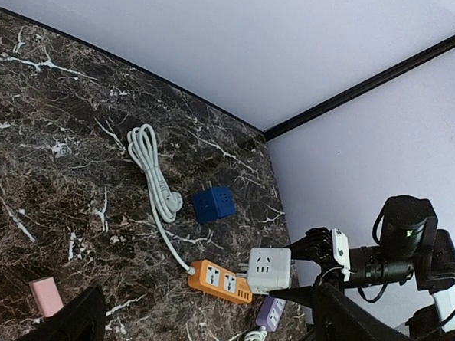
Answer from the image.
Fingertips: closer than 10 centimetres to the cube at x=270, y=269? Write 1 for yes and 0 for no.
0
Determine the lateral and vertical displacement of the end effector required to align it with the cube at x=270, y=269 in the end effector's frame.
right: 8.2 centimetres, then down: 17.1 centimetres
